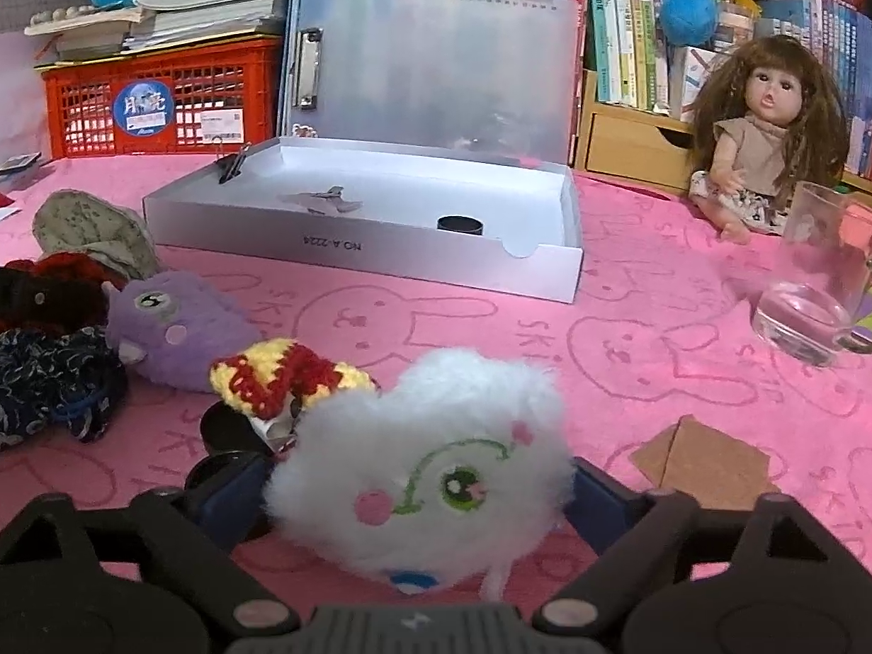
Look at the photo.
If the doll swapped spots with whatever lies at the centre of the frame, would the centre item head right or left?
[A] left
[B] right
[B]
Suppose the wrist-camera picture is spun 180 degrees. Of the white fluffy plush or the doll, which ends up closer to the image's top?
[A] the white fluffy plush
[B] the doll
[A]
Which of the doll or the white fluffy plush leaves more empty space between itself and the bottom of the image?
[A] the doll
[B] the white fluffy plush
[A]
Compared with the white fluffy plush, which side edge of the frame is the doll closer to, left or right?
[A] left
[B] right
[B]
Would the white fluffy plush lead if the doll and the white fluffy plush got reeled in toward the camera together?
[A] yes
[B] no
[A]
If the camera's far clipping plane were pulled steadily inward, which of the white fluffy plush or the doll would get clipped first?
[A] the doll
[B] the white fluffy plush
[A]
